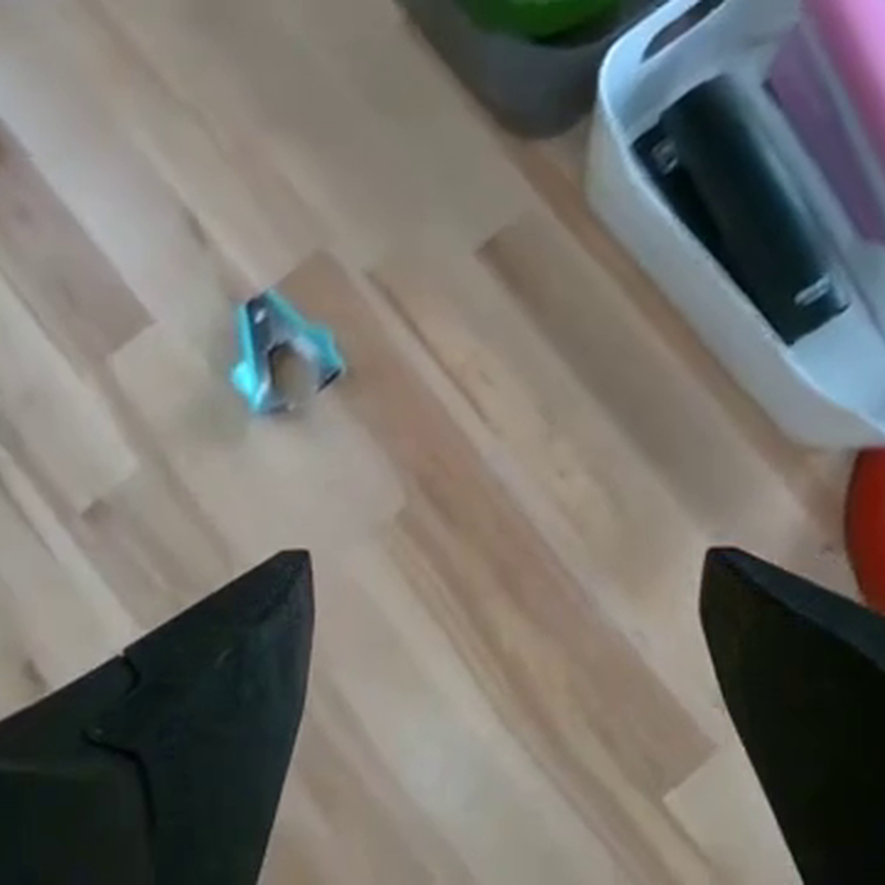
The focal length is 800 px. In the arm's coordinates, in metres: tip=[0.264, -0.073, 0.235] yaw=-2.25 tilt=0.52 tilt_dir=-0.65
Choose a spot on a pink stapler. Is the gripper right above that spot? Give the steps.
Pink stapler: at (869, 109)
Spot straight below the gripper: (476, 577)
Offset right in the picture ≈ 0.157 m
Offset up in the picture ≈ 0.186 m
Picture right, in the arm's axes = (cos(yaw), sin(yaw)) = (cos(-2.25), sin(-2.25)) = (-0.628, -0.778)
Picture up, in the arm's axes = (-sin(yaw), cos(yaw)) = (0.778, -0.628)
Move = offset right × picture right + offset up × picture up = 0.157 × (-0.628, -0.778) + 0.186 × (0.778, -0.628) = (0.046, -0.239) m
Goal = tip + move = (0.264, -0.073) + (0.046, -0.239) = (0.310, -0.312) m
Distance to move = √(0.046² + (-0.239)²) = 0.243 m
Lined up (within 0.02 m)? 0.243 ≥ 0.02, so no
